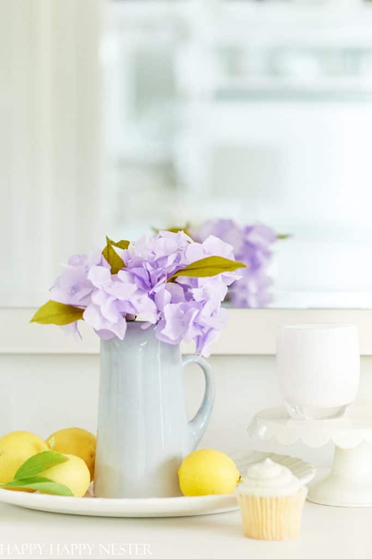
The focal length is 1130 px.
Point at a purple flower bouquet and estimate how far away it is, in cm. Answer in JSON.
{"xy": [147, 287], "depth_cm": 118.2}
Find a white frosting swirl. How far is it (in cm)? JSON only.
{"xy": [269, 480], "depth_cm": 109.0}
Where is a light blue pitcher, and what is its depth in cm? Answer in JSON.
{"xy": [144, 415], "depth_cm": 120.6}
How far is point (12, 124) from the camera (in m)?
1.53
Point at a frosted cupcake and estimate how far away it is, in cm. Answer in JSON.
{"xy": [271, 502], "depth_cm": 108.3}
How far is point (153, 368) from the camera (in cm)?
121.0
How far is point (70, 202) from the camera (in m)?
1.53
